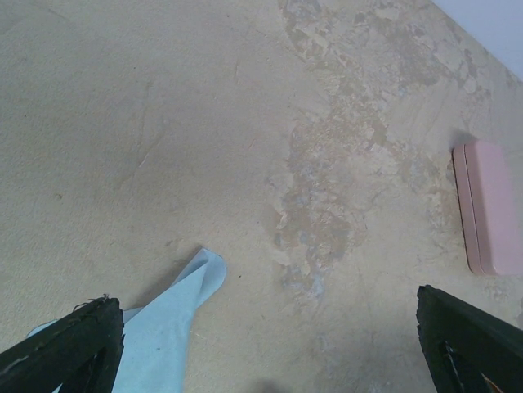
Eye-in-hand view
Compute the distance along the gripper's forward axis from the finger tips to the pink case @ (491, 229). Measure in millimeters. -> about 239 mm
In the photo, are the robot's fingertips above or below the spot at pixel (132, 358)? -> above
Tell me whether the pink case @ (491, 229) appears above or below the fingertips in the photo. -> above
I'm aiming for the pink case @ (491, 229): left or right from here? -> right
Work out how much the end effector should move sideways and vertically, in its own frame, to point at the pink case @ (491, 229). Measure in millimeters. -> 257 mm right, then 116 mm down
